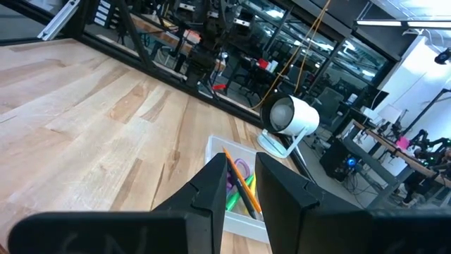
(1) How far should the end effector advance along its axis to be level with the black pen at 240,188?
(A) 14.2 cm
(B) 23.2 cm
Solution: B
